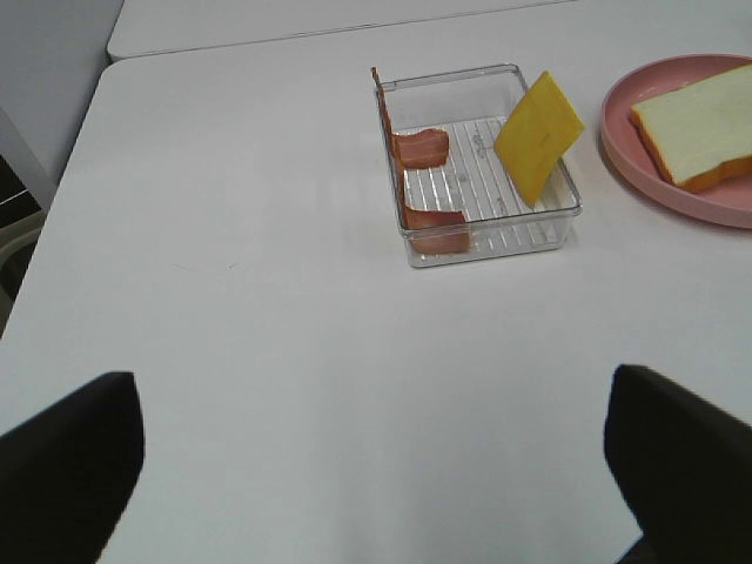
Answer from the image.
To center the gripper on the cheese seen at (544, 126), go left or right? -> right
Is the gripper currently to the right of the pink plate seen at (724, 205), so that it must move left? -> no
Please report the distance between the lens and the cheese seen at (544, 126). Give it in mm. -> about 467 millimetres
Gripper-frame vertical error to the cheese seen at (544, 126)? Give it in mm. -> up: 4 millimetres
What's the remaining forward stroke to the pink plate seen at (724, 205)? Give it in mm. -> about 311 millimetres
